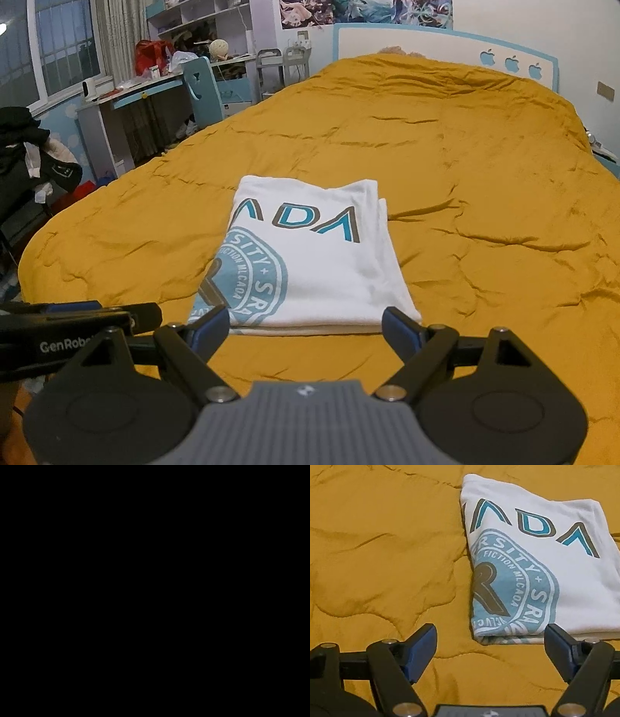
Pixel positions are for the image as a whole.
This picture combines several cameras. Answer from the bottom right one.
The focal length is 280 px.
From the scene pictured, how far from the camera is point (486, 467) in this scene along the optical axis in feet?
1.892

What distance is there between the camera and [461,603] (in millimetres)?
295

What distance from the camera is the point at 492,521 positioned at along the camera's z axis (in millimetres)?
361

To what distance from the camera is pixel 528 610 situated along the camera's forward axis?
0.292 m

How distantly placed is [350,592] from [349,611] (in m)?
0.021

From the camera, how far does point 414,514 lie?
0.402 meters

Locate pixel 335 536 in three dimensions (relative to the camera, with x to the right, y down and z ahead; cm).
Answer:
(-16.5, -6.4, 32.2)

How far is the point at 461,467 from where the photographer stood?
0.554 m

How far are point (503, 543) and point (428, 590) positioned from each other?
0.106 m

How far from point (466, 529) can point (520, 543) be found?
8.3 cm

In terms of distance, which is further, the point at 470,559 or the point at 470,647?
the point at 470,559

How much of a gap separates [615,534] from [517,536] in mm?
254

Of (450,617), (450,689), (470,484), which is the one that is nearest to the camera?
(450,689)

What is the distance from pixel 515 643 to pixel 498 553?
0.343 feet

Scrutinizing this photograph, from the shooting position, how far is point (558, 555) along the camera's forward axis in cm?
34.9

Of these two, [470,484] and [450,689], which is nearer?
[450,689]

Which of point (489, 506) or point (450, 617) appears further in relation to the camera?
point (489, 506)

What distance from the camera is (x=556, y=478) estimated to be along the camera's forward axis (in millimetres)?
597

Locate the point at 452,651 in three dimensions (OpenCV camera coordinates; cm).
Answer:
(-1.2, 5.4, 24.7)

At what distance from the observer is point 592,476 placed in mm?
653

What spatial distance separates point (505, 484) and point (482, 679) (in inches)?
14.14

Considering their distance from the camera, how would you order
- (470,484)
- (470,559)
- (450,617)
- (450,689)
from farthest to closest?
(470,484) → (470,559) → (450,617) → (450,689)

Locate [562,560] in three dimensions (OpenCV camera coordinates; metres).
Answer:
(0.126, -0.038, 0.344)
